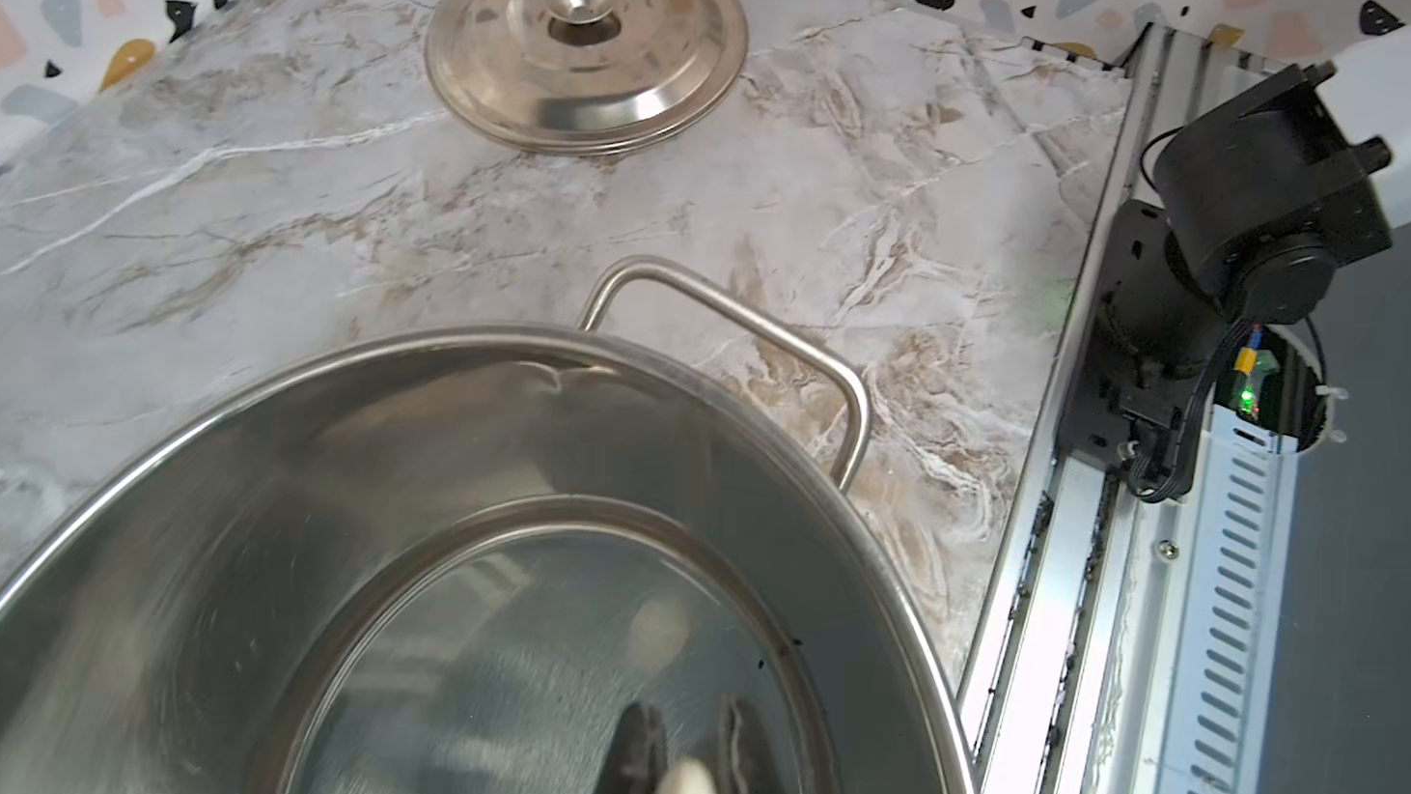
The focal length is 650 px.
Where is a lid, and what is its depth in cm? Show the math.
Pixel: (586, 41)
Edge pixels: (427, 44), (747, 44)
Span in the image = 747 - 427 = 320 px
Real span ≈ 25.9 cm
Depth = focal length * real span / span in the image = 650 * 25.9 / 320 = 52.6 cm
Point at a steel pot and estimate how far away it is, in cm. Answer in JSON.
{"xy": [277, 704], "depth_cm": 28.5}
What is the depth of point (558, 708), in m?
0.31
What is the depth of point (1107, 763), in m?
0.31
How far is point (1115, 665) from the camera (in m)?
0.33
